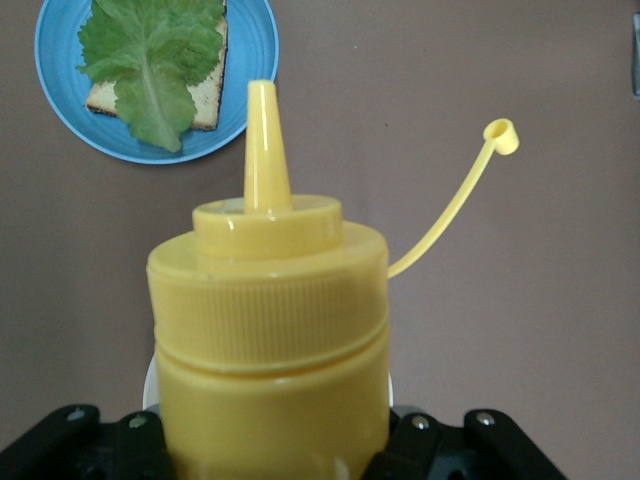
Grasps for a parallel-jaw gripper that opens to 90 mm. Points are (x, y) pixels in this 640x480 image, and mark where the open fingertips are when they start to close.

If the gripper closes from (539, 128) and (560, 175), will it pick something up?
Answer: No

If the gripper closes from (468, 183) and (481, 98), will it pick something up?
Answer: No

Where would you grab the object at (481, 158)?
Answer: [[471, 126], [513, 165]]

